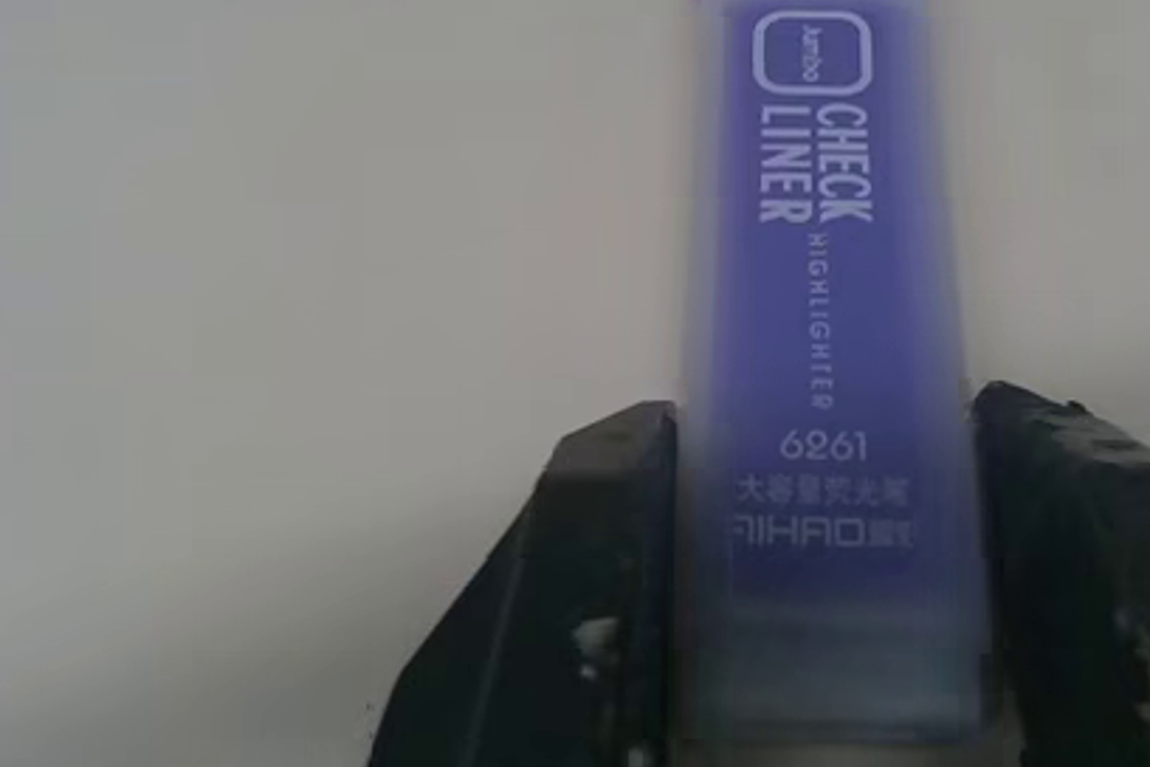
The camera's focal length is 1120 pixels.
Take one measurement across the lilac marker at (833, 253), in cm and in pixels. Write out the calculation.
Real span ≈ 2.3 cm
Edges: (700, 256), (948, 252)
Span in pixels = √((948 − 700)² + (256 − 252)²) = 248 px
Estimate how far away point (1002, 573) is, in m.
0.10
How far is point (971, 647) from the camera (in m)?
0.09
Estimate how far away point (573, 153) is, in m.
0.14
